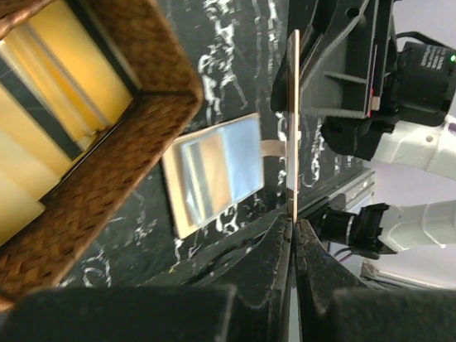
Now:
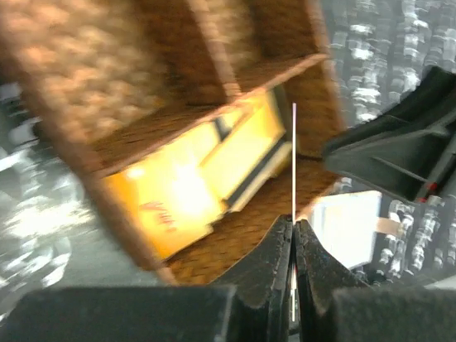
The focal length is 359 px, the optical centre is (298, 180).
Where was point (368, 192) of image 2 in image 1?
[245, 117]
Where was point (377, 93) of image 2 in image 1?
[231, 1]
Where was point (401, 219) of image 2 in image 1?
[288, 136]
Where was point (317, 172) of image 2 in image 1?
[168, 109]
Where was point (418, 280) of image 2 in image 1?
[321, 191]
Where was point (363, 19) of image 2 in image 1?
out of view
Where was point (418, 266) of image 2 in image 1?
[316, 177]
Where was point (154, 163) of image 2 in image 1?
out of view
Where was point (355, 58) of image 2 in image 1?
out of view
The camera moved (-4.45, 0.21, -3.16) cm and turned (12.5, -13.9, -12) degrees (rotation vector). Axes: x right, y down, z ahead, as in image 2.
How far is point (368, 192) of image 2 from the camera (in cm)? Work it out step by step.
Same point in image 1: (245, 117)
Lens distortion: small
Without the rotation = (245, 117) rotated by (-12.5, 13.9, 12) degrees = (338, 195)
Parallax in x = 338 - 368 = -30 px
Pixels from centre = 338 - 298 = 40 px
Depth = (focal length * move right - pixels from centre * move ahead) / parallax = (359 * (-4.45) - 40 * (-3.16)) / (-30) = (-1597.55 - (-126.4)) / (-30) = -1471.15 / (-30) = 49.0 cm
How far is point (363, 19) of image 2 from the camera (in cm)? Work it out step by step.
Same point in image 1: out of view, so can't triangulate
Depth by eye ≈ 43.0 cm
